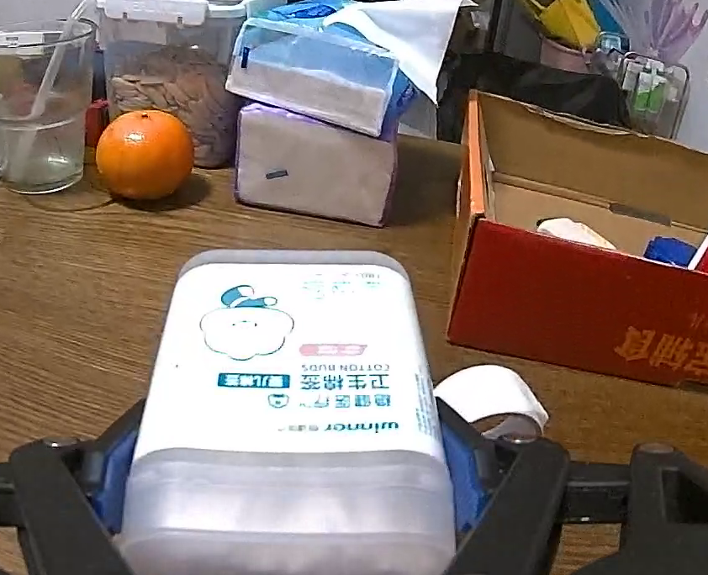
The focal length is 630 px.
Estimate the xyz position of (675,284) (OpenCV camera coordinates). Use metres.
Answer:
(0.155, 0.000, 0.275)

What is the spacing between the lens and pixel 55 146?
15.11 inches

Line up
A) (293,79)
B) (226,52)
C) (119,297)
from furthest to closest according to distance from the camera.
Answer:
1. (226,52)
2. (293,79)
3. (119,297)

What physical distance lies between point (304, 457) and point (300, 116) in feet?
1.012

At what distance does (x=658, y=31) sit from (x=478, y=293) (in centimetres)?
230.0

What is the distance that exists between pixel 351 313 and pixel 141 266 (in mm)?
244

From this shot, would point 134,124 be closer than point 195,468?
No

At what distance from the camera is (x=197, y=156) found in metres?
0.447

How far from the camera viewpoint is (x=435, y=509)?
0.313ft

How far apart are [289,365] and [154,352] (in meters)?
0.189

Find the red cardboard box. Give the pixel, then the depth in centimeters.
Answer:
(666, 327), 29.0 centimeters

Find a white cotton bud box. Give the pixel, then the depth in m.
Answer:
(290,384), 0.112 m

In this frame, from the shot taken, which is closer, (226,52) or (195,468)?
(195,468)

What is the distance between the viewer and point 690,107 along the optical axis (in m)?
1.798

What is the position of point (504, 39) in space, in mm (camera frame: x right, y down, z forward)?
(759, -1196, 2855)

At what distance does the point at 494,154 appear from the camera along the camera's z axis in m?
0.494

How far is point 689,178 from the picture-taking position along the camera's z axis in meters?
0.472

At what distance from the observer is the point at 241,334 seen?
121 millimetres

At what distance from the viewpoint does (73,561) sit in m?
0.064
